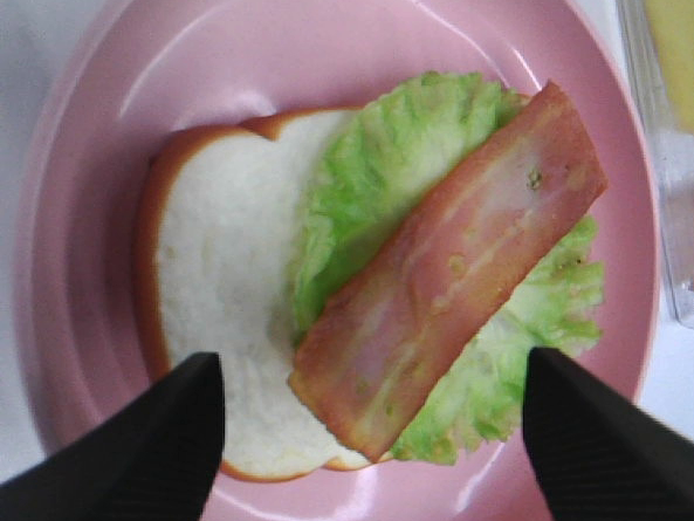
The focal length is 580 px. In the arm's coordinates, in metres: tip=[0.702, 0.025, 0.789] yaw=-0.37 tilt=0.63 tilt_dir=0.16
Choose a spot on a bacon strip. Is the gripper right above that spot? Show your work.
Bacon strip: at (451, 281)
Going straight down, the gripper lands at: (314, 361)
Error right in the image: about 0.045 m
Error up in the image: about 0.017 m
Image right, in the arm's axes = (cos(yaw), sin(yaw)) = (cos(-0.37), sin(-0.37)) = (0.932, -0.362)
Image up, in the arm's axes = (-sin(yaw), cos(yaw)) = (0.362, 0.932)
Move = error right * image right + error up * image up = 0.045 * (0.932, -0.362) + 0.017 * (0.362, 0.932) = (0.048, 0.000) m
Target = tip + move = (0.702, 0.025) + (0.048, 0.000) = (0.750, 0.025) m
Distance to move = sqrt(0.048^2 + 0.000^2) = 0.048 m
Lined up (within 0.02 m)? 0.048 >= 0.02, so no
